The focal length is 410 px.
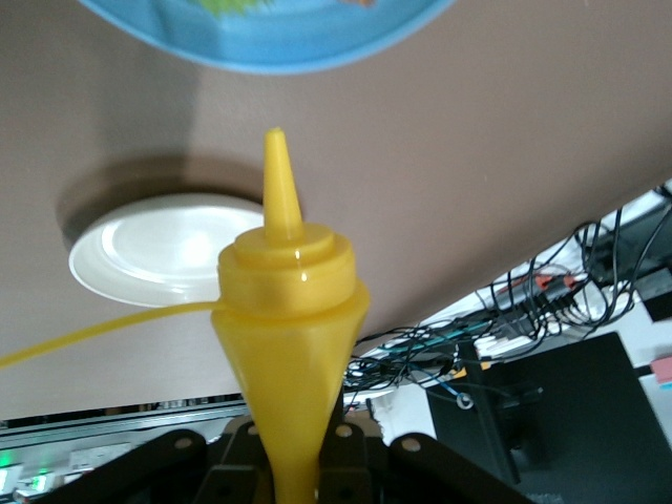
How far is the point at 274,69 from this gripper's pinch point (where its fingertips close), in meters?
0.156

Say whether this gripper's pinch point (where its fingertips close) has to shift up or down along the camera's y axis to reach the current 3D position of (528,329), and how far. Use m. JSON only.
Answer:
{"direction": "down", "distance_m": 0.071}

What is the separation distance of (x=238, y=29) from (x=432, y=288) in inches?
20.49

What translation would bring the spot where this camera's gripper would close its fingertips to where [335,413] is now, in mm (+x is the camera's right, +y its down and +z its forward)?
(10, -10, -38)

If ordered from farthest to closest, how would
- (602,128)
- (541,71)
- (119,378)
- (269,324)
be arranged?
(119,378) → (602,128) → (541,71) → (269,324)

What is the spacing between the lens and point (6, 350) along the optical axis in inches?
20.64

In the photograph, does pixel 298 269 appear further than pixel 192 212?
No

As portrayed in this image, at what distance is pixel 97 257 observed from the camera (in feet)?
1.116

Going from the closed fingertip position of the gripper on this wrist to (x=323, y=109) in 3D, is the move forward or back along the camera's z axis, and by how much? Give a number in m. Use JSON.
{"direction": "forward", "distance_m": 0.098}

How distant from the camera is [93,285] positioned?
0.361 metres

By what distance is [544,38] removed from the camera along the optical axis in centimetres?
24.4

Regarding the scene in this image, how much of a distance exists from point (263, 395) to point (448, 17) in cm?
21.7

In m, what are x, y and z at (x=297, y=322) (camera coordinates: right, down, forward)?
(-0.010, 0.017, 0.098)

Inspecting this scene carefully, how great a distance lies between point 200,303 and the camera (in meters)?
0.494

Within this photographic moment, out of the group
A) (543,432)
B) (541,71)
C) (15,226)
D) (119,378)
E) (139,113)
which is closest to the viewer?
(139,113)

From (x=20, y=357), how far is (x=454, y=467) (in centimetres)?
62.3

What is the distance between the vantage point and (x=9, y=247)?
0.325 m

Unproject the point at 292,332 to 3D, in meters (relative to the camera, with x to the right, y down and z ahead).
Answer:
(-0.011, 0.019, 0.097)

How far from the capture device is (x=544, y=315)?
0.662m

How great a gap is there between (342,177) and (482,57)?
0.133 metres

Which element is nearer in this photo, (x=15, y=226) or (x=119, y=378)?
(x=15, y=226)

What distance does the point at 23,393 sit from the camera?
72.5cm

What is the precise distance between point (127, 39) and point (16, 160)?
118mm

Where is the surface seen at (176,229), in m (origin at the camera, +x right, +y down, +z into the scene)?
(-0.135, -0.020, 0.338)

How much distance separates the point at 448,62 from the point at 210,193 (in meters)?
0.193

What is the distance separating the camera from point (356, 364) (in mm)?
857

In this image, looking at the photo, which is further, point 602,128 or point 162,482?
point 602,128
